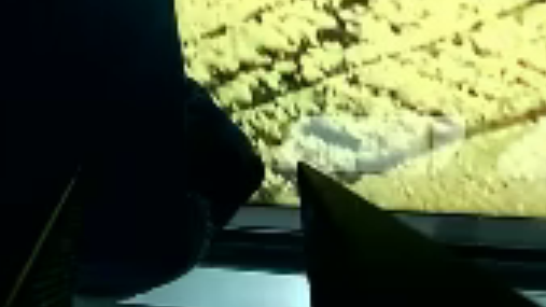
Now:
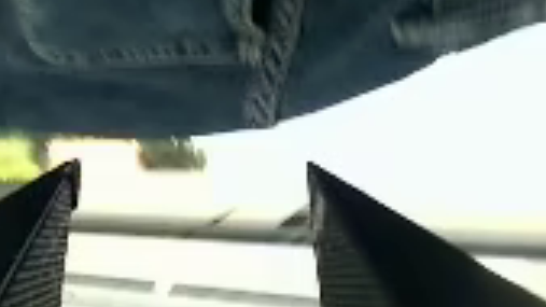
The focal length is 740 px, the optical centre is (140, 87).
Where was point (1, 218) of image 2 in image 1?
on the gripper
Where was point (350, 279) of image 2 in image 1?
on the gripper
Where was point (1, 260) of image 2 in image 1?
on the gripper
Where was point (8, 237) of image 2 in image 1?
on the gripper
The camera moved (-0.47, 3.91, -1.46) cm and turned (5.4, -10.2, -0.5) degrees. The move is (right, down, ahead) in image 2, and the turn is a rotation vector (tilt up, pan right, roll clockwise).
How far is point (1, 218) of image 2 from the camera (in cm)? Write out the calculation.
Match in image 1: it moves with the camera, so can't triangulate
Estimated depth ≈ 13.9 cm
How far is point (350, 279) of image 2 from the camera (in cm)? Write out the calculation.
Match in image 1: it moves with the camera, so can't triangulate
Estimated depth ≈ 15.2 cm
